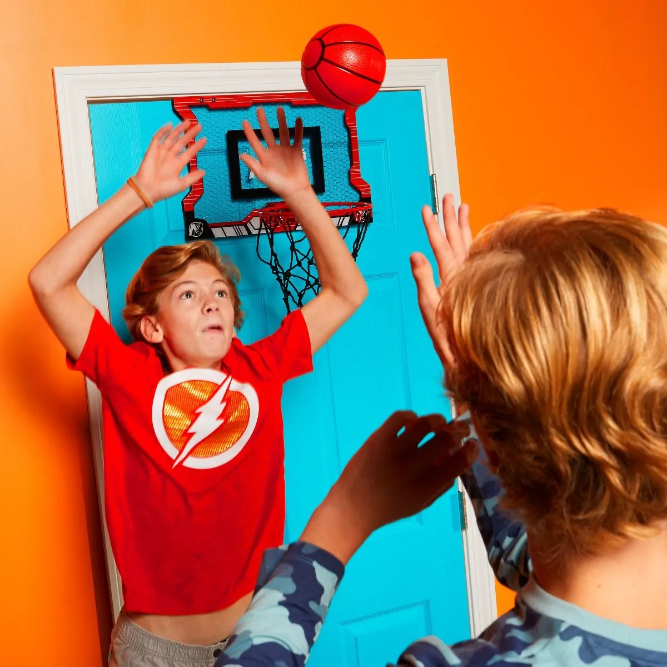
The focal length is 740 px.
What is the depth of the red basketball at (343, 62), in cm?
169.9
